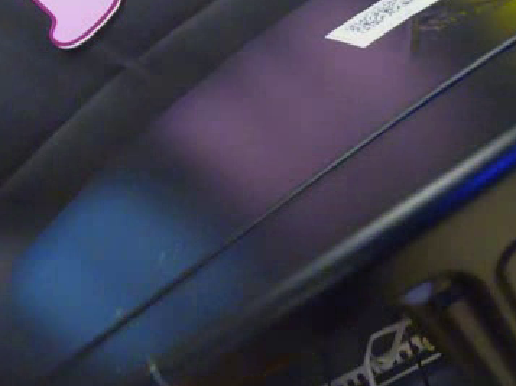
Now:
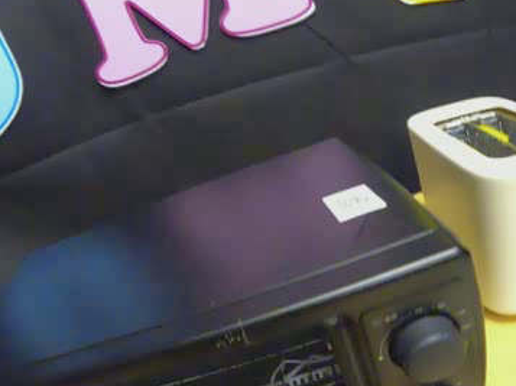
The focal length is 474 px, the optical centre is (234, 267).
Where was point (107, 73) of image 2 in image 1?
[63, 34]
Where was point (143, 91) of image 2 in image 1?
[112, 39]
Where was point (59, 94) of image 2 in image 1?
[23, 76]
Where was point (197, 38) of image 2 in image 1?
out of view
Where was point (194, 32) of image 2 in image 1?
out of view
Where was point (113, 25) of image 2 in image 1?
out of view
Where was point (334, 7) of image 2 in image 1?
out of view
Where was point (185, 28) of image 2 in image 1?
out of view
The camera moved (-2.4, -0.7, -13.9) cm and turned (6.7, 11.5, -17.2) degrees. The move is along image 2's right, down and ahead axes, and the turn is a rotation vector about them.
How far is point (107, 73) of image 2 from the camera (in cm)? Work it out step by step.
Match in image 1: (63, 34)
Lens distortion: too large to triangulate
Estimated depth ≈ 63.7 cm
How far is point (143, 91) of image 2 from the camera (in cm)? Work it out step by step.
Match in image 1: (112, 39)
Lens distortion: too large to triangulate
Estimated depth ≈ 65.7 cm
